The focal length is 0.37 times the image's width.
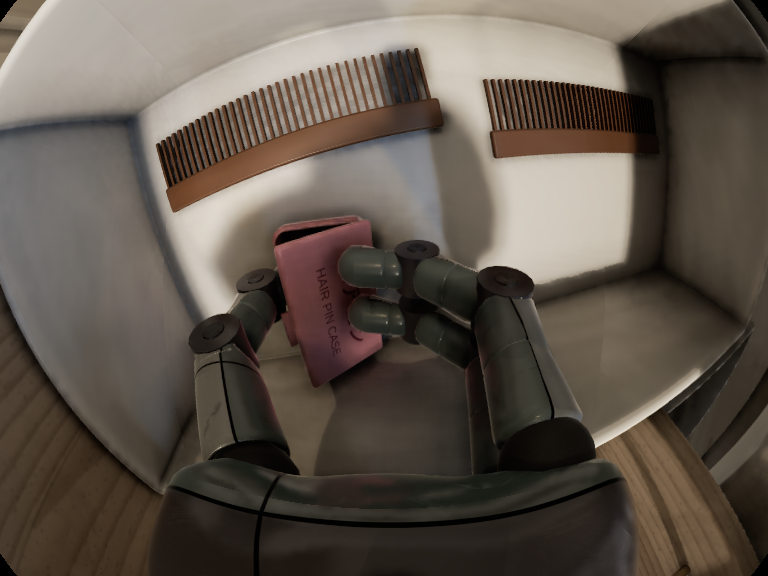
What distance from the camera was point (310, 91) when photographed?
10.6 centimetres

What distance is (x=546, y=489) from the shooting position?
0.03m

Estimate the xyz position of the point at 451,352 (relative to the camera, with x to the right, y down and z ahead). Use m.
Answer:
(0.023, 0.022, 0.094)

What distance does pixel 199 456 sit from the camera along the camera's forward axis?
10.1 cm

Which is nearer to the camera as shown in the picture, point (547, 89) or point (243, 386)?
point (243, 386)

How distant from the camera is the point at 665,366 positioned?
0.09m

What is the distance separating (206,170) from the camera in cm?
11.4

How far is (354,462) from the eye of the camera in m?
0.10

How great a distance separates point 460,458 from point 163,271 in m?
0.18

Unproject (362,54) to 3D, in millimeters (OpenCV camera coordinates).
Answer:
(-10, -109, 100)

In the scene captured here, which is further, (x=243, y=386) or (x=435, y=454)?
(x=435, y=454)

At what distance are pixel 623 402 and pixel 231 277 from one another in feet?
0.68

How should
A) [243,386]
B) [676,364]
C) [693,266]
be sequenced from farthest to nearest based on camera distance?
[693,266], [676,364], [243,386]

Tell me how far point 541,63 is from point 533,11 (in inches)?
1.23

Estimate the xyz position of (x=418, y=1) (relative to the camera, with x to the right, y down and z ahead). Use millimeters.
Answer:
(15, -125, 76)

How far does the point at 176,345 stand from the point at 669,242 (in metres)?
0.36

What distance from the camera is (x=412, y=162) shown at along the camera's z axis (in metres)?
0.12

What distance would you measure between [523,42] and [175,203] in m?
0.21

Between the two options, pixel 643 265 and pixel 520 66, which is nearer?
pixel 520 66

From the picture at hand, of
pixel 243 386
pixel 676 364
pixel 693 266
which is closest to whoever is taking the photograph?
pixel 243 386

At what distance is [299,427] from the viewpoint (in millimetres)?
116

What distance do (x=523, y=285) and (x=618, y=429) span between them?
3.20 inches

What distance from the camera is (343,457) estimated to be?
99 millimetres
